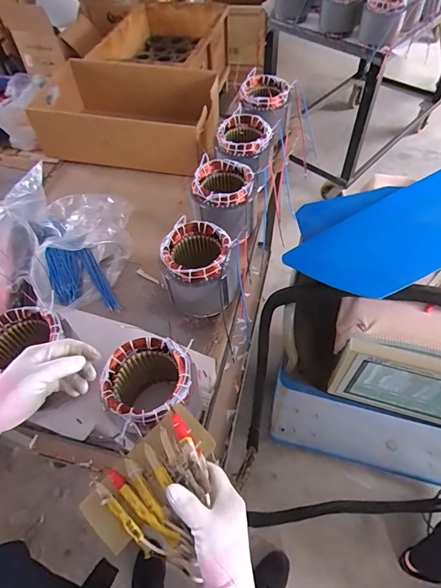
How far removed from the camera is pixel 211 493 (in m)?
0.431

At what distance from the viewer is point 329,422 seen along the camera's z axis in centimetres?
134.3

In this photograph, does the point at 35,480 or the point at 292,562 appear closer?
the point at 292,562

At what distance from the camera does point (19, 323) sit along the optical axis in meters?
0.680

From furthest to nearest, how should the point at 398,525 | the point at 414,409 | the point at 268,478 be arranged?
1. the point at 268,478
2. the point at 398,525
3. the point at 414,409

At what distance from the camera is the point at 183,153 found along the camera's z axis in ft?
3.959

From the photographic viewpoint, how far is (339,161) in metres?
2.669

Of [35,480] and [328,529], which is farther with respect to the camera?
[35,480]

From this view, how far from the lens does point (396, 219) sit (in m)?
0.868

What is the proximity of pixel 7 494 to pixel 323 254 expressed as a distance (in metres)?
1.544

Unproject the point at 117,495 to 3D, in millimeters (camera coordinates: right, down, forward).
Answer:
(-124, 243, 444)

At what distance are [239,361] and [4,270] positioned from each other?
0.902 m

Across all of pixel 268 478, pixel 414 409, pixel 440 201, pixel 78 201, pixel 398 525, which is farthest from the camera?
pixel 268 478

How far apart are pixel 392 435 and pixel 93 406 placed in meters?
1.051

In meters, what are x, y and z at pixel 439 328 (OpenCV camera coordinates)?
(0.417, 0.066, 0.699)

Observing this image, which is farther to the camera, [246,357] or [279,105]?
[246,357]

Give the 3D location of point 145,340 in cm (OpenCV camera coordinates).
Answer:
(-12.7, 7.8, 62.0)

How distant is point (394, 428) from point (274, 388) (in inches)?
16.99

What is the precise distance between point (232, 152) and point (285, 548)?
4.272ft

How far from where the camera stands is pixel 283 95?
3.574 feet

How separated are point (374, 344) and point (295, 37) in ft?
6.123

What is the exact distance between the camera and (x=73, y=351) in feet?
1.672

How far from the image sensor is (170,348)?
618 millimetres
